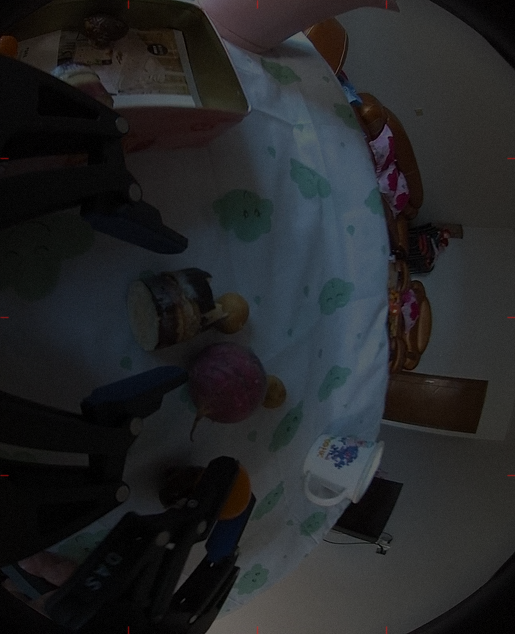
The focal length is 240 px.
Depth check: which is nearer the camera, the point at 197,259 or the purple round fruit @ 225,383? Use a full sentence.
The point at 197,259 and the purple round fruit @ 225,383 differ in depth, and the closer of them is the purple round fruit @ 225,383.
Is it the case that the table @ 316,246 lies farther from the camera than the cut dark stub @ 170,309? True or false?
true
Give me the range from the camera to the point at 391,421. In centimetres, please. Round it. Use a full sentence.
Relative to the camera, the point at 391,421 sits at a depth of 325 centimeters.
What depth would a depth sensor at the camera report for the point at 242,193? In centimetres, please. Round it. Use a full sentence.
The camera is separated from the point at 242,193 by 18 centimeters.
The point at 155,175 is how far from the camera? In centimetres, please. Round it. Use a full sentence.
The camera sees the point at 155,175 at a depth of 13 centimeters.
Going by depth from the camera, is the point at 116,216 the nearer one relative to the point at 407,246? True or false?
true
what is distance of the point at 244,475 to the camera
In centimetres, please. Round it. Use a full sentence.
The distance between the lens and the point at 244,475 is 12 centimeters.
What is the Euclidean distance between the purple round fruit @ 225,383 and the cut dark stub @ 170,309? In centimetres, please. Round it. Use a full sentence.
Going straight from the purple round fruit @ 225,383 to the cut dark stub @ 170,309 covers 5 centimeters.
